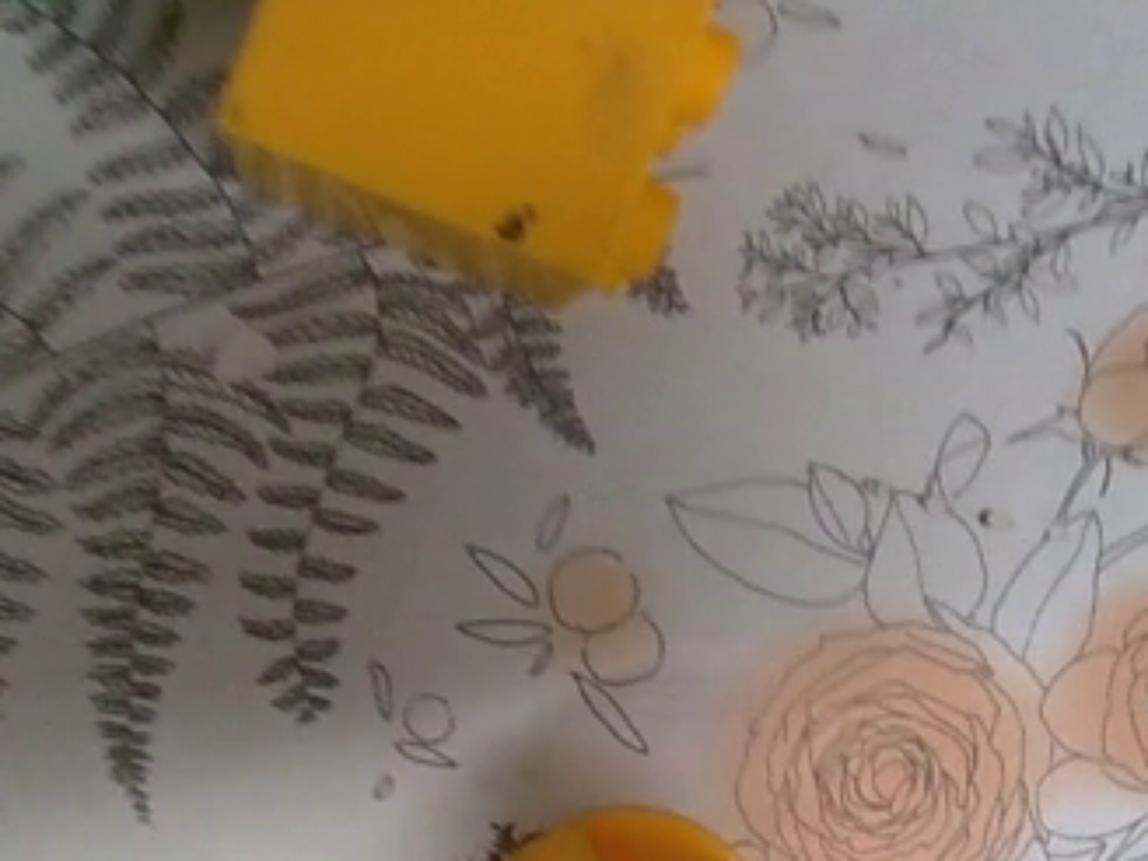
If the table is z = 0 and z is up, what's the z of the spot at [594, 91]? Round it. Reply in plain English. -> Relative to the table, the height of the spot at [594, 91] is 3 centimetres.
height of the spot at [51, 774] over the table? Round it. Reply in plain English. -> Measured up from the table, the spot at [51, 774] is at 0 centimetres.
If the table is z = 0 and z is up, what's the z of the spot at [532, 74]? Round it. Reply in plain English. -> Relative to the table, the height of the spot at [532, 74] is 3 centimetres.
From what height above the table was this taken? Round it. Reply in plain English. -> The lens's height over the table is 16 centimetres.
